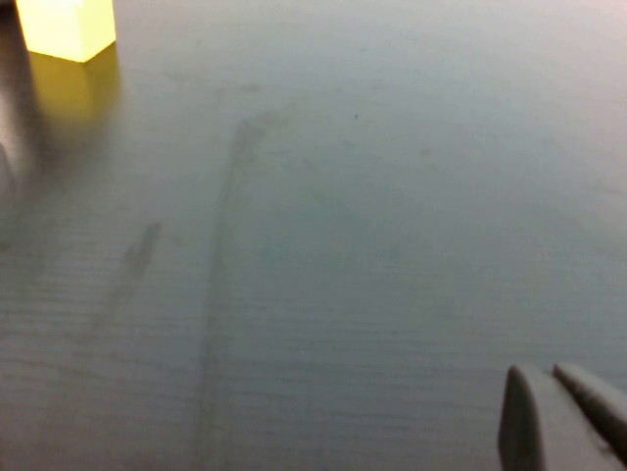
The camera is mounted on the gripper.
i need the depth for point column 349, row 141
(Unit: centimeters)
30.1
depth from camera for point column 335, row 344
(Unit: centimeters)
21.0
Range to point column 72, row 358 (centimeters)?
19.7
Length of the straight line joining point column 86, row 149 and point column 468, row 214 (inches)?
7.0
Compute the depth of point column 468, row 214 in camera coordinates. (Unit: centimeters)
26.8
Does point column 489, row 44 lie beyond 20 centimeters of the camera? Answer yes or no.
yes
